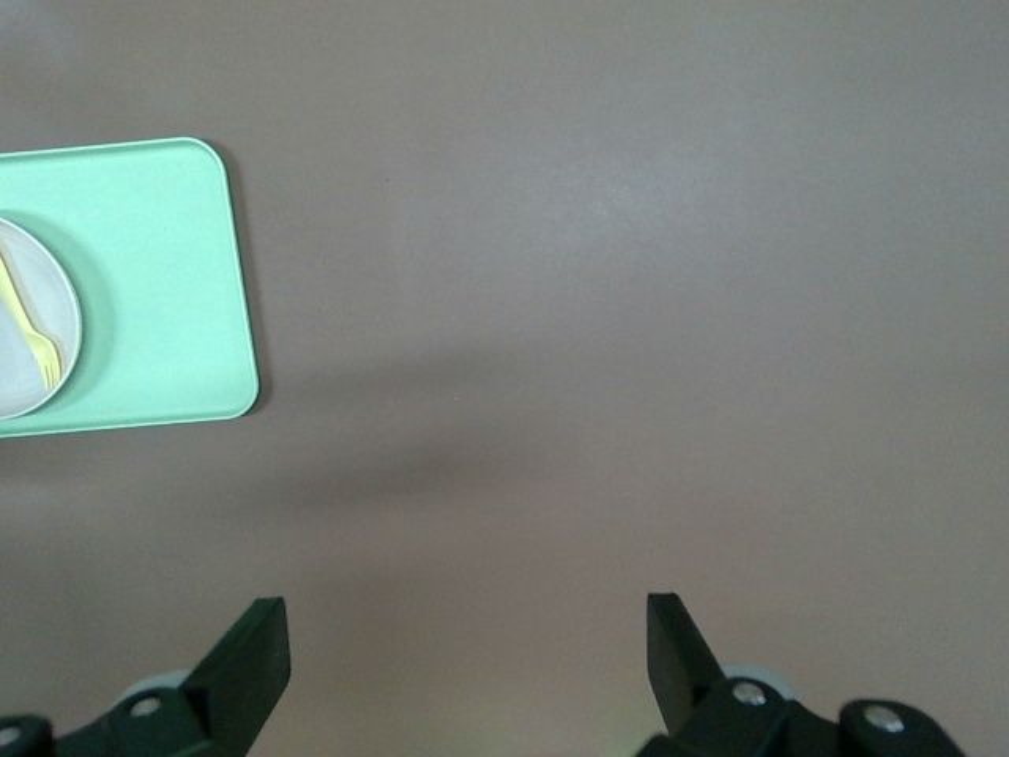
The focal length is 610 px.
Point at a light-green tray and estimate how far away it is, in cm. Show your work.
Location: (134, 220)
Endpoints: (107, 145), (130, 426)
Apparent size = √((130 - 107)² + (426 - 145)²) = 282 px
True size ≈ 26.9 cm
Distance = focal length × true size / apparent size = 610 × 26.9 / 282 = 58.2 cm
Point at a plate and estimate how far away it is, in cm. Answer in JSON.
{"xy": [43, 287], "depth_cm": 58.2}
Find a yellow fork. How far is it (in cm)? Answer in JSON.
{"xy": [40, 346], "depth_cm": 58.8}
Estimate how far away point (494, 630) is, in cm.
64.4
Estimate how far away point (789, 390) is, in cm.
59.2
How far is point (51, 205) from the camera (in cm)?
57.2
